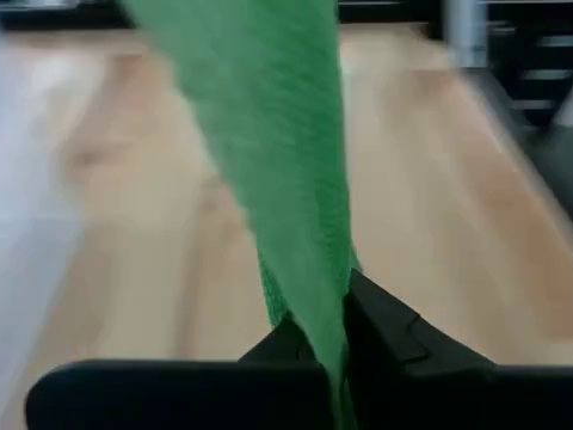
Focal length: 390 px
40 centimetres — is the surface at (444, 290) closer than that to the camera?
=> Yes
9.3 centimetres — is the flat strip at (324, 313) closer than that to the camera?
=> Yes
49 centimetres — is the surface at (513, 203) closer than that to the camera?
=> Yes
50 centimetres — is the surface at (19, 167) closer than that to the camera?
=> Yes
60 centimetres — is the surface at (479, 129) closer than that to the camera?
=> Yes
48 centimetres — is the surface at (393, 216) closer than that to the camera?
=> Yes
